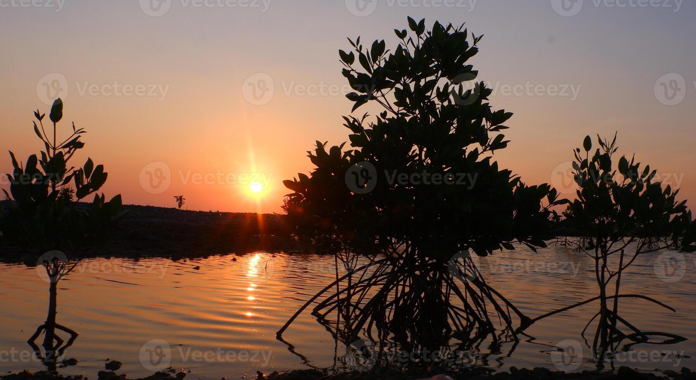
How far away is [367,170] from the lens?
9.45m

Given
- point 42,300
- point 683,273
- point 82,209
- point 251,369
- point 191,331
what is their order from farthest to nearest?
point 82,209 > point 683,273 > point 42,300 > point 191,331 > point 251,369

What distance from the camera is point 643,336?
1065 cm

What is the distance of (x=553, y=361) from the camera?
9.16m

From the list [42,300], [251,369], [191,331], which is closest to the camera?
[251,369]

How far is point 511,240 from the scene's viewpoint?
9.39 metres

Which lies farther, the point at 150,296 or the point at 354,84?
the point at 150,296

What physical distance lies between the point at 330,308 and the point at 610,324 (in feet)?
21.7

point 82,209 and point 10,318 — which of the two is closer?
point 10,318

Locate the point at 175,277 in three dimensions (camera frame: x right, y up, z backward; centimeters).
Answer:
(-588, -297, -1755)

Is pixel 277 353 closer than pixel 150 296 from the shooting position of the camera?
Yes

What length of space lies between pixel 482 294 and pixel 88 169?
7.95 m

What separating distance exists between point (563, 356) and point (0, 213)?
9.93m

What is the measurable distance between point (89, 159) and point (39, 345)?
3.26 meters

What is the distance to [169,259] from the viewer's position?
74.9ft

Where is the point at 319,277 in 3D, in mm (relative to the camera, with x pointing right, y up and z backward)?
(-1105, -3368, -19875)

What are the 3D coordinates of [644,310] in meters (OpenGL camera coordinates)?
(8.40, -3.41, -14.59)

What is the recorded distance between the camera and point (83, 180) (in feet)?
27.6

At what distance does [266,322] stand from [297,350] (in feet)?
7.79

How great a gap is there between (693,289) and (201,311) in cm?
1897

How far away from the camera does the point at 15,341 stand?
8.85 m

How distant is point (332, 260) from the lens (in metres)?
27.0

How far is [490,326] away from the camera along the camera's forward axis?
10.5 m
